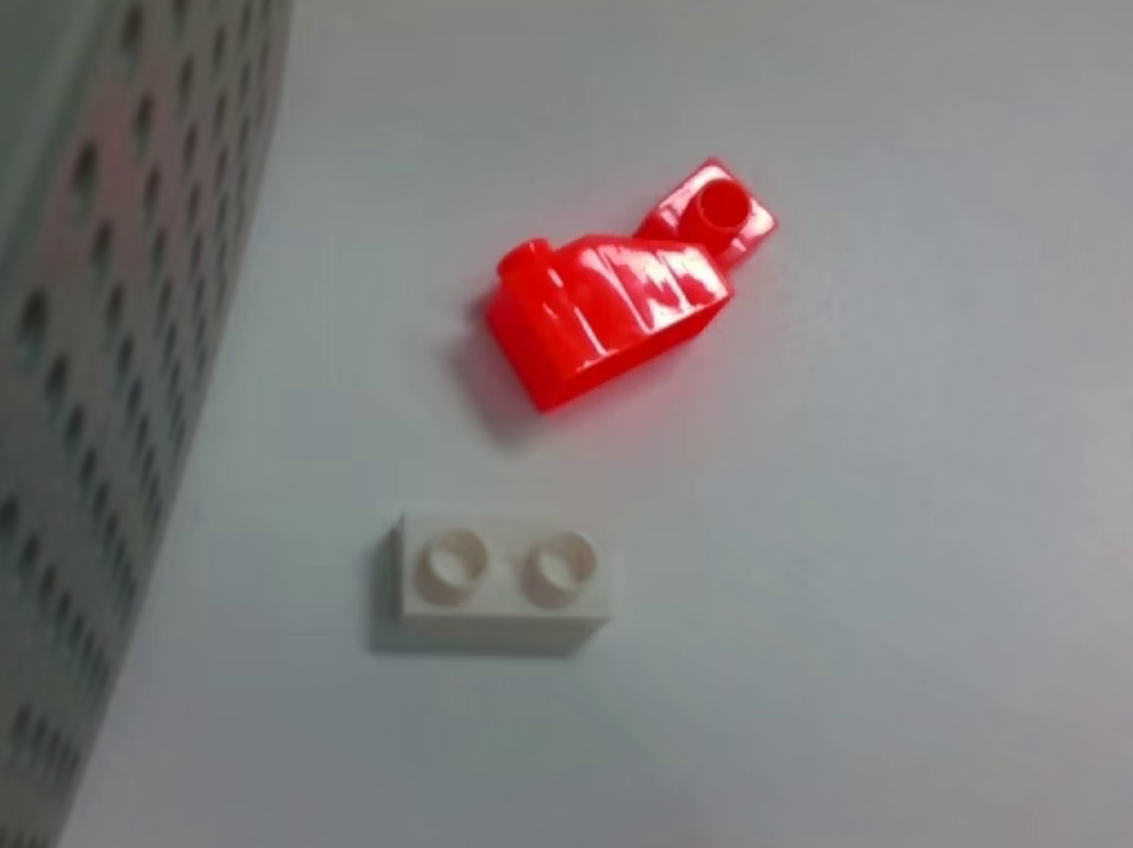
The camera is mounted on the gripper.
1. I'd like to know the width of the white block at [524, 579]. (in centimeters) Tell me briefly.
I'd say 1.8 cm.
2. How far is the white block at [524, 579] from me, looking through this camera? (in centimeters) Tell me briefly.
Its depth is about 19.7 cm.
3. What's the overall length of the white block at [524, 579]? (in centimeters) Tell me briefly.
Somewhere around 3.1 cm.
